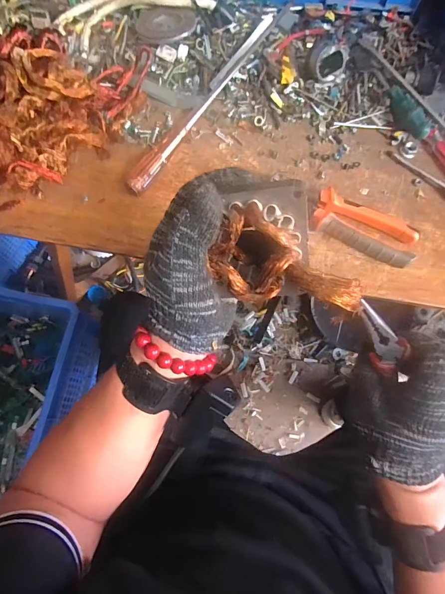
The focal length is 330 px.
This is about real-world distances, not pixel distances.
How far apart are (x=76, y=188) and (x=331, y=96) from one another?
1.258 feet

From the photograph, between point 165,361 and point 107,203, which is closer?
point 165,361

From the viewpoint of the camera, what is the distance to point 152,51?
48.9 centimetres

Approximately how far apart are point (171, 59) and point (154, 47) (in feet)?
0.090

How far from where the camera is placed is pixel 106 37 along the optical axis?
519mm

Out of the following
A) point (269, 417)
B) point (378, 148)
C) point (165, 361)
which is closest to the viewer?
point (165, 361)

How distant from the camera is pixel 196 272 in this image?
0.225 meters

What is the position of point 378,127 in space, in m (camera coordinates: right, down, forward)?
(0.222, -0.240, 0.474)

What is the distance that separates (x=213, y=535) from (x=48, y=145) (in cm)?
48.6

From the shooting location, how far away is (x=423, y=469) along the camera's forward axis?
270mm

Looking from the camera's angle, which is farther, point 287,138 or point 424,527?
point 287,138

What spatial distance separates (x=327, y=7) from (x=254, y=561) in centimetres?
72.2

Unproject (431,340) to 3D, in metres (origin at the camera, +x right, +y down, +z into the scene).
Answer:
(0.166, 0.035, 0.265)

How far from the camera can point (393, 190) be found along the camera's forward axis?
448mm

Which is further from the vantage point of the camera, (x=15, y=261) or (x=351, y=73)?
(x=15, y=261)

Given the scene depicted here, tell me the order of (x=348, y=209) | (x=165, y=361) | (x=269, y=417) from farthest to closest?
1. (x=269, y=417)
2. (x=348, y=209)
3. (x=165, y=361)

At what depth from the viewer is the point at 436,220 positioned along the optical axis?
0.433 m

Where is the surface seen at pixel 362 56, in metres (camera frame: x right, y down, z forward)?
(0.204, -0.350, 0.488)

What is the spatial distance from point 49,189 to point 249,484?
0.447m

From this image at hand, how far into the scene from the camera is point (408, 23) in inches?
20.79

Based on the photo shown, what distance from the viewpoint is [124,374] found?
0.270 m

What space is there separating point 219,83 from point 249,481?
52.6 centimetres

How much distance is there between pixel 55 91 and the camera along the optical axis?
1.360 feet
